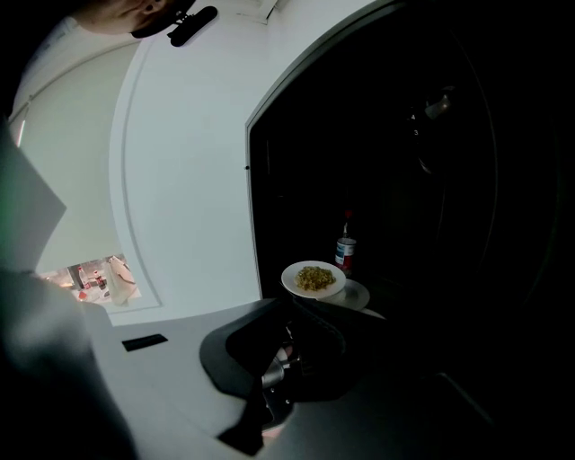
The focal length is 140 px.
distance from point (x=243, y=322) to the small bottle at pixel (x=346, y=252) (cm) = 39
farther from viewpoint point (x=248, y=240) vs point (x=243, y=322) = point (x=248, y=240)
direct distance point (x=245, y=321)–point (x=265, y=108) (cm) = 27
